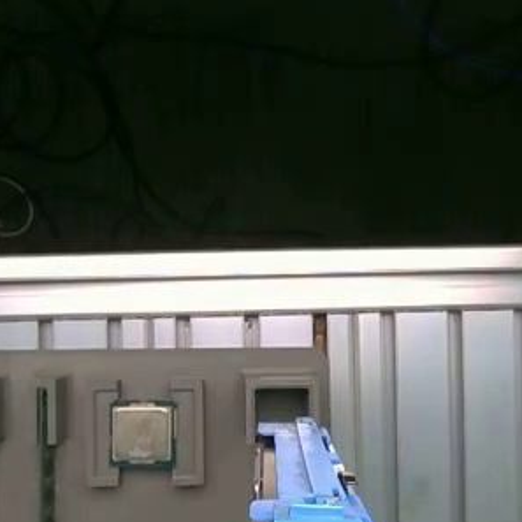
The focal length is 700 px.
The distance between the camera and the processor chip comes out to thirty-eight centimetres.
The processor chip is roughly three centimetres across.
